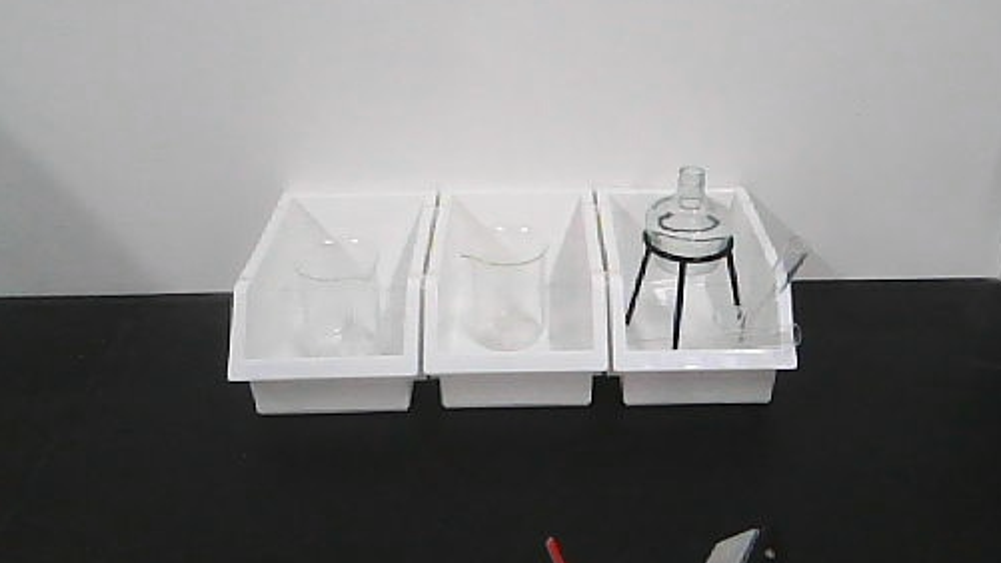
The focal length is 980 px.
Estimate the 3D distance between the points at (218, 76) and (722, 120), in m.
0.491
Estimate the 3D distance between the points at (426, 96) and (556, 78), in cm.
12.8
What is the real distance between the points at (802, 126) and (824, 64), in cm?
6.6
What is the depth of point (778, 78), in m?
0.960
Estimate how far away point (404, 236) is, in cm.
100.2
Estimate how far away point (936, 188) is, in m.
1.027
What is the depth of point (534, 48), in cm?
94.4
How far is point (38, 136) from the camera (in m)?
0.961
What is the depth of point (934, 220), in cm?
104.5
